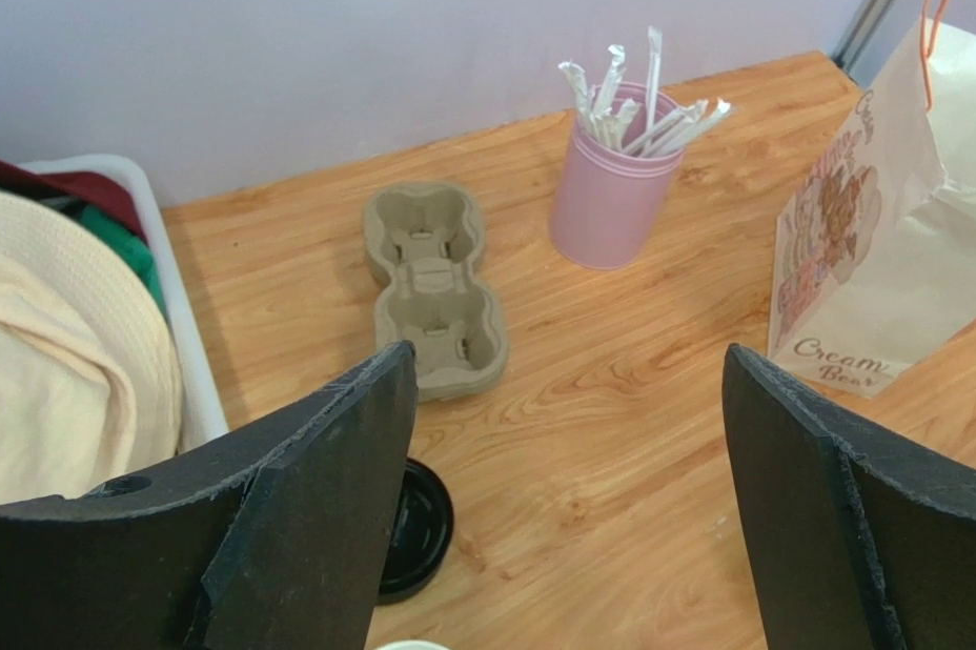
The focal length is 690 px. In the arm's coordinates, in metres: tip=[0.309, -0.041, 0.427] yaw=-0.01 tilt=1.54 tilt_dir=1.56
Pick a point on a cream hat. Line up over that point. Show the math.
Cream hat: pixel (0, 351)
Where the gripper would land: below the image
Error right in the image ≈ -0.263 m
Error up in the image ≈ 0.105 m
Image right, in the arm's axes = (cos(yaw), sin(yaw)) = (cos(-0.01), sin(-0.01)) = (1.000, -0.010)
Image up, in the arm's axes = (-sin(yaw), cos(yaw)) = (0.010, 1.000)
Move = error right × image right + error up × image up = -0.263 × (1.000, -0.010) + 0.105 × (0.010, 1.000) = (-0.262, 0.108) m
Goal = tip + move = (0.309, -0.041) + (-0.262, 0.108) = (0.047, 0.067) m
Distance to move = √((-0.262)² + 0.108²) = 0.283 m
Already lined up (within 0.02 m)? 0.283 ≥ 0.02, so no
